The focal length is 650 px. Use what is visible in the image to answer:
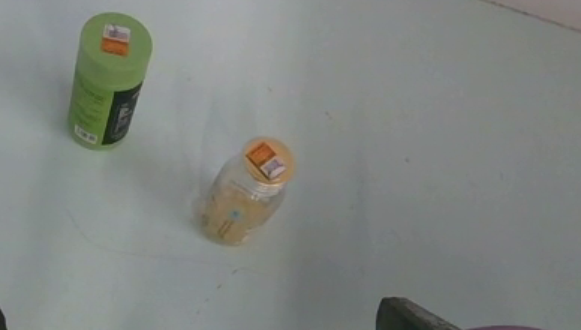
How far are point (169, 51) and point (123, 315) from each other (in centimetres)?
25.0

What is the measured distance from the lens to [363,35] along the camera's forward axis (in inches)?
27.14

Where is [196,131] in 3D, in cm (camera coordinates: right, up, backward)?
(-8.2, 2.8, -55.2)

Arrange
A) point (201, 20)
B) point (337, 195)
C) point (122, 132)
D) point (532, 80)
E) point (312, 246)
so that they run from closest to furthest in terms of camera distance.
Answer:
point (122, 132), point (312, 246), point (337, 195), point (201, 20), point (532, 80)

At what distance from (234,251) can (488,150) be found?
0.987 ft

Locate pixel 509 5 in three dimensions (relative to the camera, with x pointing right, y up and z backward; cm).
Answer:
(24.9, 18.2, -81.1)

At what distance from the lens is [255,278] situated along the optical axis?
1.658 ft

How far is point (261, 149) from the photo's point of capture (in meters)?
0.450

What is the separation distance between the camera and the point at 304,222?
21.61 inches

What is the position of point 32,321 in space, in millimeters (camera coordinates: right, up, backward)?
(-180, -108, -421)

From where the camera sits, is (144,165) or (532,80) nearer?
(144,165)

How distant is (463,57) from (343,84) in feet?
0.528

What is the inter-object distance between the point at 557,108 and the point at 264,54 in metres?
0.336

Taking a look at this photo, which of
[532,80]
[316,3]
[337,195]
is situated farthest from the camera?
[532,80]

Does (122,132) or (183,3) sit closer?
(122,132)

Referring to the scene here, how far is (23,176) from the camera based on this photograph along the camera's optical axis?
47.0cm

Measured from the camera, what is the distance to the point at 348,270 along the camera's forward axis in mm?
542

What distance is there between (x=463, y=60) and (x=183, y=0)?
1.002 feet

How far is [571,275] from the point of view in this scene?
635 mm

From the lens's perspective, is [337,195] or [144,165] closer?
[144,165]

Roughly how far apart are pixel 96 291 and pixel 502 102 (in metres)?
0.473

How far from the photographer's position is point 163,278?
1.558ft

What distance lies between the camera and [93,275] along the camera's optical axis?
0.454 m
